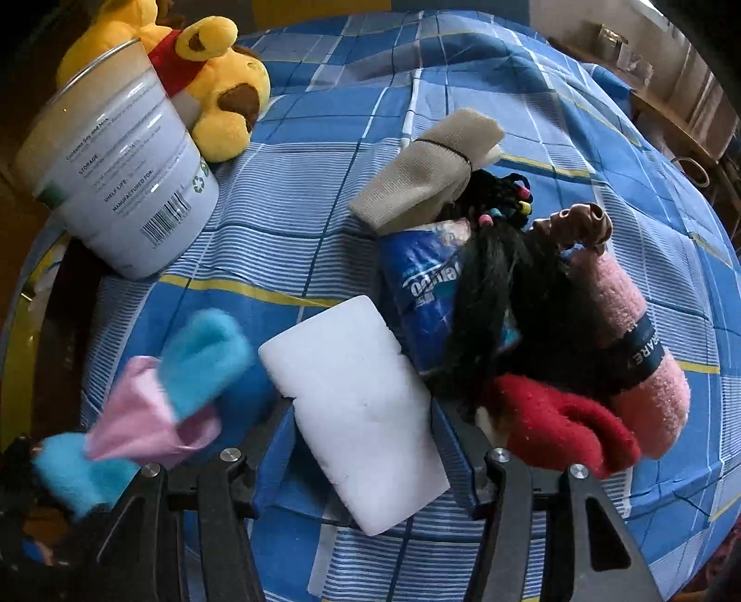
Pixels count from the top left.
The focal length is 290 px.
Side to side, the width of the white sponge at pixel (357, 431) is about 5.5 cm.
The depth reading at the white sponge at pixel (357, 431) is 11.0 cm.
